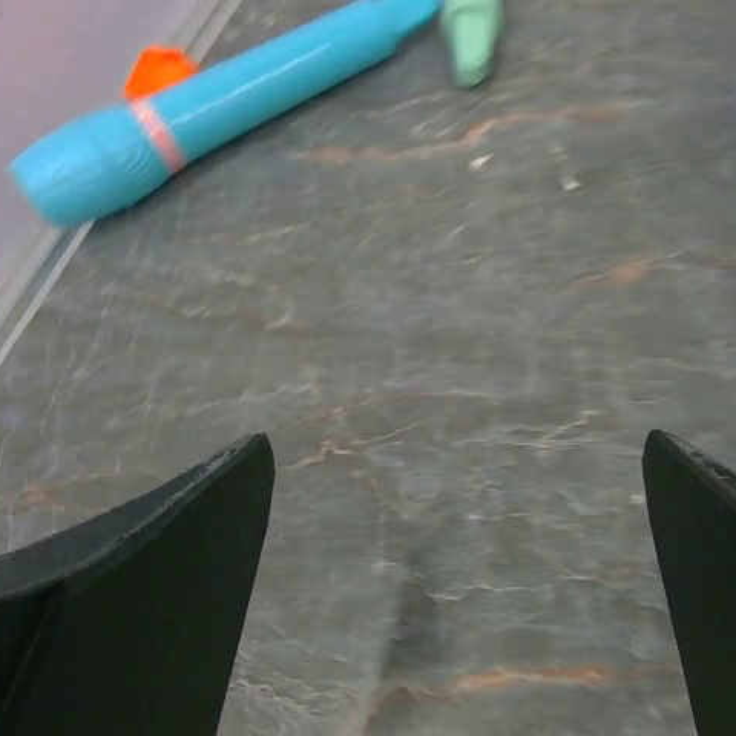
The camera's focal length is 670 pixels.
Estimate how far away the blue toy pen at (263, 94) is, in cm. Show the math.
Real size ~ 21.1 cm
Endpoints: (24, 196), (413, 31)
Size in the image = sqrt((413 - 24)**2 + (196 - 31)**2) = 423 px
Depth = focal length * real size / size in the image = 670 * 21.1 / 423 = 33.4 cm
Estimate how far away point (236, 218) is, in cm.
33.0
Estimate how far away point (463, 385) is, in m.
0.28
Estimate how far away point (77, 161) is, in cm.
30.2
